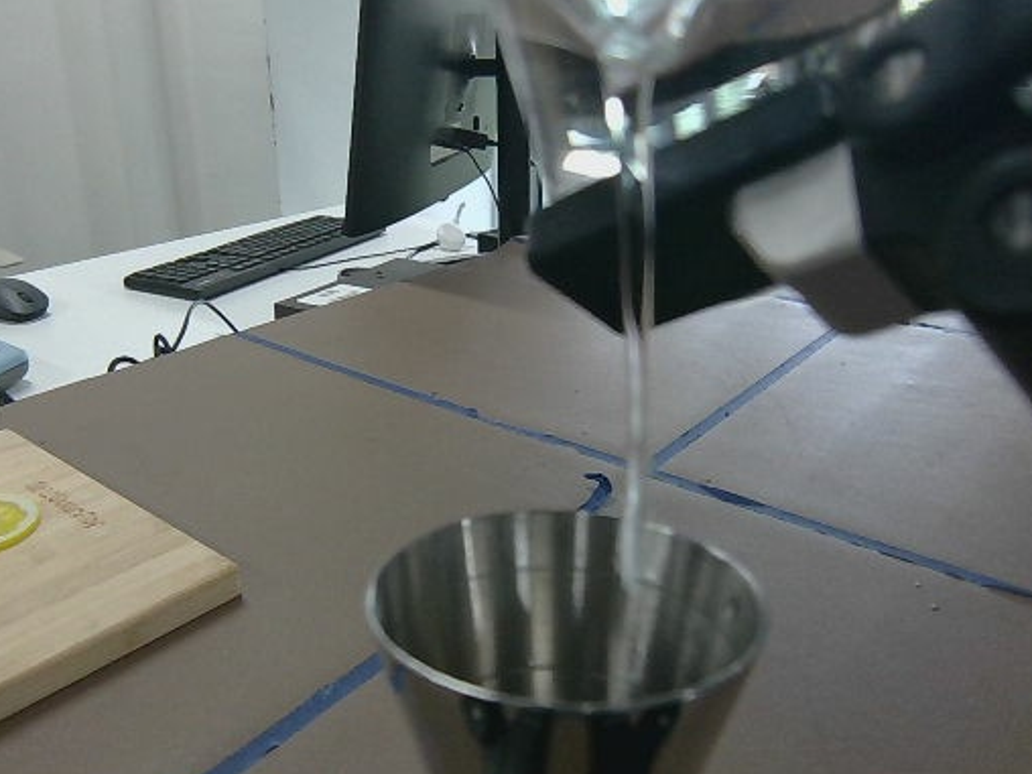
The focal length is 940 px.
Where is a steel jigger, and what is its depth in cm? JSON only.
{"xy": [565, 685], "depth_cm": 18.7}
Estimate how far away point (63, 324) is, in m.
1.148
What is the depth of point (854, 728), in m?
0.376
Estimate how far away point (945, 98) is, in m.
0.081
